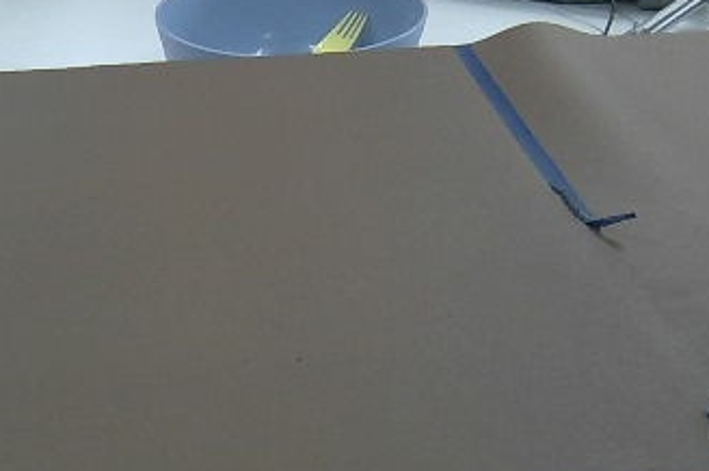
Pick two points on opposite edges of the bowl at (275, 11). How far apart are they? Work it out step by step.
Real size: about 19.6 cm
Edges: (156, 17), (424, 5)
Size in pixels = sqrt((424 - 156)^2 + (17 - 5)^2) = 268 px
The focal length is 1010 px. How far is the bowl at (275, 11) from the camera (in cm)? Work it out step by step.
Distance from the camera = focal length * real size / size in pixels = 1010 * 19.6 / 268 = 73.9 cm
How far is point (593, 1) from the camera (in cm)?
96.6
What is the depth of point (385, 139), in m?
0.542
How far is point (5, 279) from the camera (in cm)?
44.6
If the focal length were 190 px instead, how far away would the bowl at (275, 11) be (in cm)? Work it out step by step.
Distance from the camera = focal length * real size / size in pixels = 190 * 19.6 / 268 = 13.9 cm
